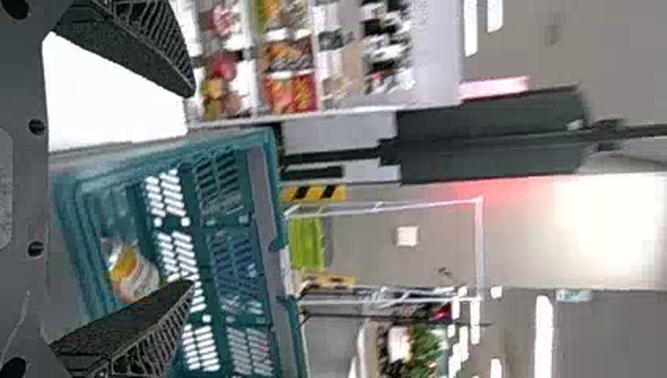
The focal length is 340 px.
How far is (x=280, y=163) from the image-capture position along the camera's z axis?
1487 millimetres

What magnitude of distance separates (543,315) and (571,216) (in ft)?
6.443

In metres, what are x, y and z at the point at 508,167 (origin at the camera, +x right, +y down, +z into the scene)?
(0.709, -0.080, 1.373)

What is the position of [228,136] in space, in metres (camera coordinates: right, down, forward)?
(-0.112, -0.055, 0.362)

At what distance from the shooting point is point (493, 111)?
1.345 meters

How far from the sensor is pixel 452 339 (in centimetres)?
490.8

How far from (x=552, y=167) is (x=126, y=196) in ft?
4.762

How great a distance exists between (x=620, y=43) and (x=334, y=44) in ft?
8.055

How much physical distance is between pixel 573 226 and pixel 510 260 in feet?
1.323

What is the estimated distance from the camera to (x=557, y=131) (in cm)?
123.9

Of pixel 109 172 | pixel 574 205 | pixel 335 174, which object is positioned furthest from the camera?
pixel 574 205

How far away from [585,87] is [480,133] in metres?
2.200

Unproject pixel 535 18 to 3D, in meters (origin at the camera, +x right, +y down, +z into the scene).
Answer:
(2.131, -1.788, 3.558)

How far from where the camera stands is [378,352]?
5144 millimetres

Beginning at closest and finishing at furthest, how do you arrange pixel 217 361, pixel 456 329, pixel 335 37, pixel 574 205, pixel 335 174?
pixel 217 361, pixel 335 37, pixel 335 174, pixel 574 205, pixel 456 329

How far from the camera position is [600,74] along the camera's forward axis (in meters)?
2.641

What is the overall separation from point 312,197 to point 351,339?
3053mm

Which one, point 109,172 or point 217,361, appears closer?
point 109,172

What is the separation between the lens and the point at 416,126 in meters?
1.396

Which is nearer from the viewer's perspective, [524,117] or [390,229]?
[524,117]

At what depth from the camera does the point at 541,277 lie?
6.804 ft

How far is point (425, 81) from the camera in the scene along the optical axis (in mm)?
1461

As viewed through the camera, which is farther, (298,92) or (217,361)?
(298,92)
